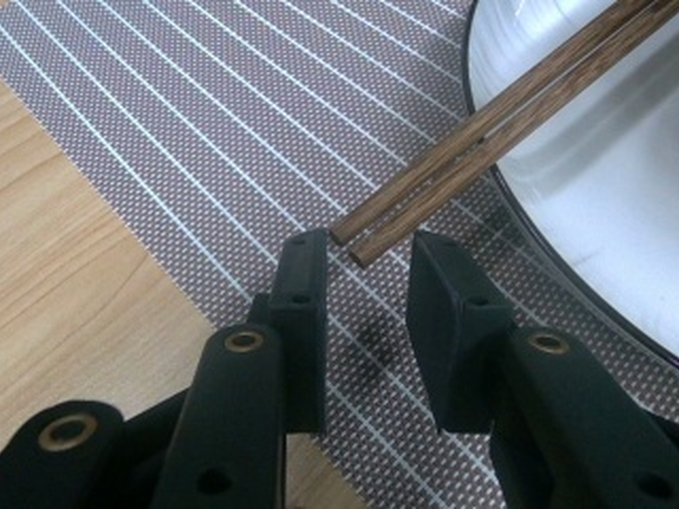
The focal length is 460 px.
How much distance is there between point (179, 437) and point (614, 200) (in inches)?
4.97

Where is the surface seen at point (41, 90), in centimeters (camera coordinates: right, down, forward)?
(-11.3, -6.2, 17.0)

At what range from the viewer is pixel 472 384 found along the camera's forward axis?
78mm

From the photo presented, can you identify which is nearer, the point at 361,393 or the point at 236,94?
the point at 361,393

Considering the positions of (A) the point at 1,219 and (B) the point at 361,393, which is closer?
(B) the point at 361,393

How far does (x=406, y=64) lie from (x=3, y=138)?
14.7 centimetres

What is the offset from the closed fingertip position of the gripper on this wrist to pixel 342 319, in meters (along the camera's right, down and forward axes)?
(-0.006, 0.010, 0.012)

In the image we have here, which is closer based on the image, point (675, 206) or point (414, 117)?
point (675, 206)

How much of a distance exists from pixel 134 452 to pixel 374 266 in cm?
8.3

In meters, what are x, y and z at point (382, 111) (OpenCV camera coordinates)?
(0.014, -0.048, 0.155)

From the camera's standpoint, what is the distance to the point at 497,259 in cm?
13.1

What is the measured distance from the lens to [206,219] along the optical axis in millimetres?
142

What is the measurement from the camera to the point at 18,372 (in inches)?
4.93

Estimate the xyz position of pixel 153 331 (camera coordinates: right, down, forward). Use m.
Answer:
(-0.052, 0.022, 0.128)

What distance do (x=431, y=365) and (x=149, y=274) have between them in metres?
0.09

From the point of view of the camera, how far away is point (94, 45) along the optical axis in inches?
7.02

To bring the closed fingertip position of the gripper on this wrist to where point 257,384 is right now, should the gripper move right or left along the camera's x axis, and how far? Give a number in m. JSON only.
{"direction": "left", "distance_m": 0.018}

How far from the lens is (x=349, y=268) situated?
132 millimetres

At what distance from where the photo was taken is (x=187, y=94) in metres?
0.16

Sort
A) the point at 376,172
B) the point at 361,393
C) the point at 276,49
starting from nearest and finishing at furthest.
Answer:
the point at 361,393 < the point at 376,172 < the point at 276,49

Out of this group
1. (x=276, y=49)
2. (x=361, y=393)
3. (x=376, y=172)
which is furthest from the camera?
(x=276, y=49)

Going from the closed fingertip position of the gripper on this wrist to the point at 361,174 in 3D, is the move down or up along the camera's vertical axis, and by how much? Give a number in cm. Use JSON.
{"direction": "up", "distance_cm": 3.3}

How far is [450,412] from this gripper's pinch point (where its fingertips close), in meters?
0.04

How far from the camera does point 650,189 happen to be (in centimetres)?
12.9

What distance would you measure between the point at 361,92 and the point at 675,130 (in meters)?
0.10

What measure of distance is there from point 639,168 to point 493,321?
91mm

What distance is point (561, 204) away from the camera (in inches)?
5.00
